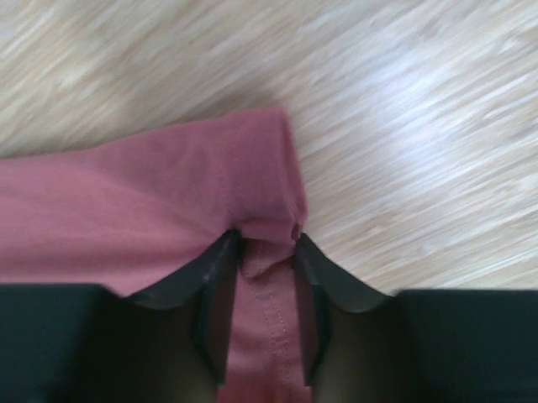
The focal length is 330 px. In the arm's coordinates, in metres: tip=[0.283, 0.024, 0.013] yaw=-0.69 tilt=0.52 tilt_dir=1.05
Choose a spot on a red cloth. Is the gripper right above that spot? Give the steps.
Red cloth: at (114, 214)
Going straight down, the gripper lands at: (264, 240)
Offset right in the image ~ -0.068 m
Offset up in the image ~ 0.011 m
Image right, in the arm's axes = (cos(yaw), sin(yaw)) = (cos(-0.69), sin(-0.69)) = (0.771, -0.637)
Image up, in the arm's axes = (-sin(yaw), cos(yaw)) = (0.637, 0.771)
Move = offset right * image right + offset up * image up = -0.068 * (0.771, -0.637) + 0.011 * (0.637, 0.771) = (-0.045, 0.052) m
Target = tip + move = (0.283, 0.024) + (-0.045, 0.052) = (0.238, 0.076) m
Distance to move = sqrt((-0.045)**2 + 0.052**2) = 0.069 m
Lined up (within 0.02 m)? 0.069 >= 0.02, so no
